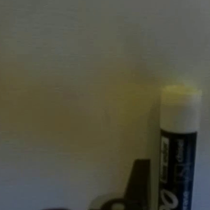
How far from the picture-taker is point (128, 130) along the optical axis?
0.17m

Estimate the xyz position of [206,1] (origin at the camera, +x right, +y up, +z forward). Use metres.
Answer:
(0.044, 0.046, 0.152)

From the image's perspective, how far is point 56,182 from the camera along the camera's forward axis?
177mm

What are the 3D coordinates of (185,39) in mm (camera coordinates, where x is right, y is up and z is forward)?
(36, 30, 157)

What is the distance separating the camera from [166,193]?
16.5cm

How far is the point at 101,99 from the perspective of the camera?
166 mm

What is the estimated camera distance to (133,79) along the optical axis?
163mm

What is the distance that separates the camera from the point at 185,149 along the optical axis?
0.520ft

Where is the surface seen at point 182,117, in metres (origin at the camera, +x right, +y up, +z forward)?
(0.035, -0.006, 0.155)

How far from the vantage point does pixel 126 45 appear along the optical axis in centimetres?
16.0

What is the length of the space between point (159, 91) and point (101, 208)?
0.07 meters

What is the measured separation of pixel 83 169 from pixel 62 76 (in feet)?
0.15

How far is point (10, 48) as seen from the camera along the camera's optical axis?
165 mm

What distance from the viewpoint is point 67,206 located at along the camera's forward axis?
0.18 m

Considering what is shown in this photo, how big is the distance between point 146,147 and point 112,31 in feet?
0.18

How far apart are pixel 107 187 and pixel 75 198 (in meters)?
0.02

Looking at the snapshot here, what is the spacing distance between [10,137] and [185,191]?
8.5 centimetres
